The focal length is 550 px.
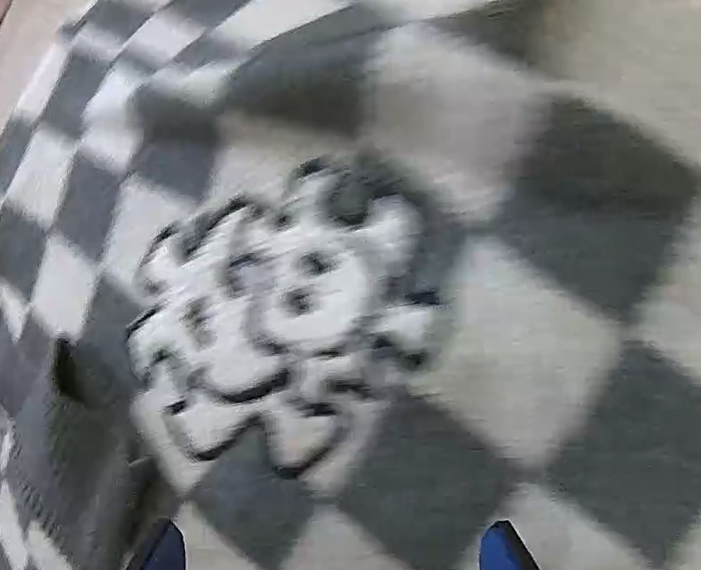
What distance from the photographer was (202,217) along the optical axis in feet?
0.723

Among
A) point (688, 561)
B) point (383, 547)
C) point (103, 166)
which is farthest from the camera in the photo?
point (103, 166)

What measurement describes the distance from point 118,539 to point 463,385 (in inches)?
7.26

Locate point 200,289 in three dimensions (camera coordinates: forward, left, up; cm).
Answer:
(21.9, 6.1, -0.1)

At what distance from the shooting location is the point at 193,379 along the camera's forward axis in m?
0.219

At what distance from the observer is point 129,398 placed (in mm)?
236

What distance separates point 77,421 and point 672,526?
10.28 inches

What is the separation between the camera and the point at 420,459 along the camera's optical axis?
17.5 centimetres

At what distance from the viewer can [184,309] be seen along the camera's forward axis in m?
0.222

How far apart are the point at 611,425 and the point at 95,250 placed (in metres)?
0.235

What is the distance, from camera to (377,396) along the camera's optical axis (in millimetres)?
183

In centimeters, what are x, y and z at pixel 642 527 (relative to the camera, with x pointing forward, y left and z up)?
(14.1, -9.2, -7.0)

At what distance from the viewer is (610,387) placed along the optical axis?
0.151m

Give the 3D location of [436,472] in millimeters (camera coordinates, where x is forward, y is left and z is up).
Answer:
(173, -29, -61)

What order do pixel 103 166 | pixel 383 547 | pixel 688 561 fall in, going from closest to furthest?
1. pixel 688 561
2. pixel 383 547
3. pixel 103 166

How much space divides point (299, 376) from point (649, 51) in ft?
0.553

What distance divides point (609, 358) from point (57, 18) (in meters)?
0.361

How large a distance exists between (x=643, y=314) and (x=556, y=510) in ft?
0.218

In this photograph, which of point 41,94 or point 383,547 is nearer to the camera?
point 383,547

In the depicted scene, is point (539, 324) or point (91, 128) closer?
point (539, 324)

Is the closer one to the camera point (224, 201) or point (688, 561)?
point (688, 561)

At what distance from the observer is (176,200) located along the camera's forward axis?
0.746 feet

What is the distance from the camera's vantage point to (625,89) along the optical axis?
0.151 m
